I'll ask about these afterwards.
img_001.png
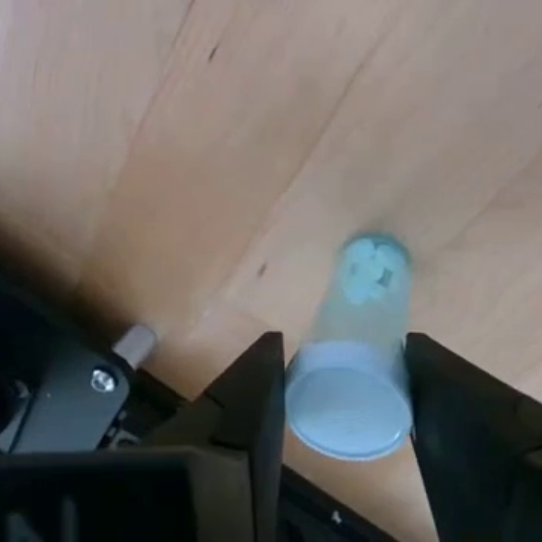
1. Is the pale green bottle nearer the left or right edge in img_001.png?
right
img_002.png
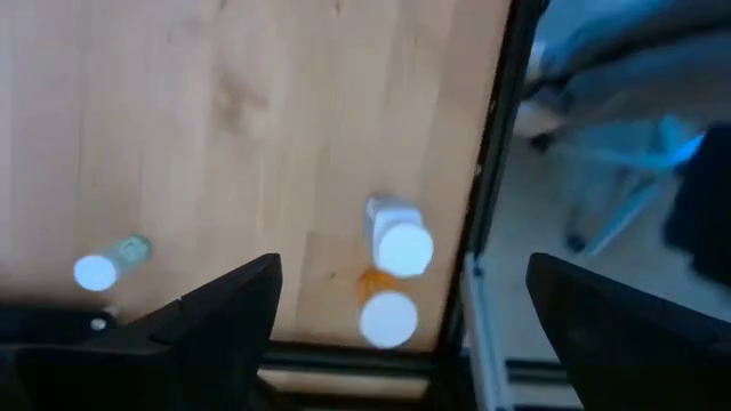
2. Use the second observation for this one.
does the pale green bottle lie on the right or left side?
left
